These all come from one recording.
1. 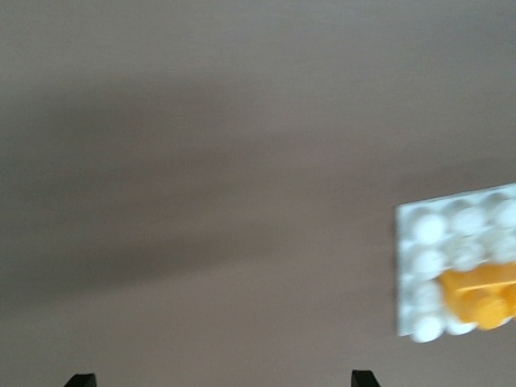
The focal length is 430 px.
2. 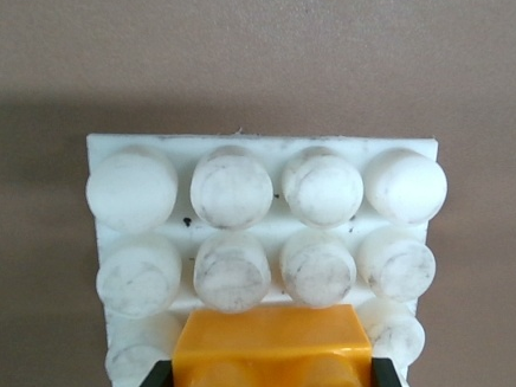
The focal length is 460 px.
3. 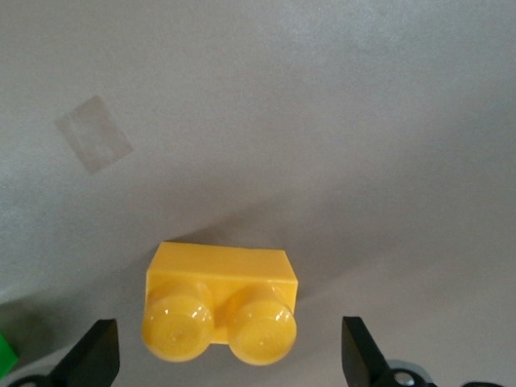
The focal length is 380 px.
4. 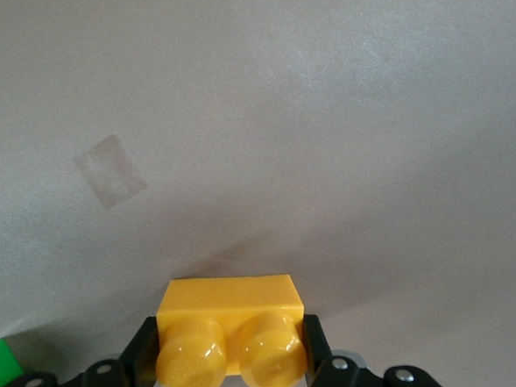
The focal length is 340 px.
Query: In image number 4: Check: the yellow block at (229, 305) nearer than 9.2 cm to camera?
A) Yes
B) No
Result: B
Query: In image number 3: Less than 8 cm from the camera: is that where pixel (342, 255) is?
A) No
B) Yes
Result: A
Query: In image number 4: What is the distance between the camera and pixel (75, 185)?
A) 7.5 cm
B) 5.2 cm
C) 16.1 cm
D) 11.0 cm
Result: C
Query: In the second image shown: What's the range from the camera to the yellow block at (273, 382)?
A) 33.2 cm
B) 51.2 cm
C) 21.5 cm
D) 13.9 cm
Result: D
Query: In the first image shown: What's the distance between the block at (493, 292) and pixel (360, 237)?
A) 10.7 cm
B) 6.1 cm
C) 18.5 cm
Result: A
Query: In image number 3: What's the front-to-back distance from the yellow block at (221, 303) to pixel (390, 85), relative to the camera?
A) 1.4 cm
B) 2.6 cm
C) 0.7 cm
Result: B
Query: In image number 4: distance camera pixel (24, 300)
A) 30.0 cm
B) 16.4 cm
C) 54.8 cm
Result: B
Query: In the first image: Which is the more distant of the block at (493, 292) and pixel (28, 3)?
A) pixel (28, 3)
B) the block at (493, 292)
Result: B
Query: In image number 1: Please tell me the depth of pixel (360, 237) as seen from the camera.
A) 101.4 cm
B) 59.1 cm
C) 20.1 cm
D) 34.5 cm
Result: D
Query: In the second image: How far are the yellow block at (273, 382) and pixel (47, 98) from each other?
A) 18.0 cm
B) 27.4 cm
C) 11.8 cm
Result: C
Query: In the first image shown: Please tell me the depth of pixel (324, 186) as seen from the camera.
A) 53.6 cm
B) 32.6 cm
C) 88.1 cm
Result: B
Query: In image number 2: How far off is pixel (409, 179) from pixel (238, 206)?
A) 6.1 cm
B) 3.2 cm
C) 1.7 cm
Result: A
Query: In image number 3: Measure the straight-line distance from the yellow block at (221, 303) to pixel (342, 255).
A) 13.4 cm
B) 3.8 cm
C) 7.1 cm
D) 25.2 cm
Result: C
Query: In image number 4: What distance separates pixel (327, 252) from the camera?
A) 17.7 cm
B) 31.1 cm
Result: A
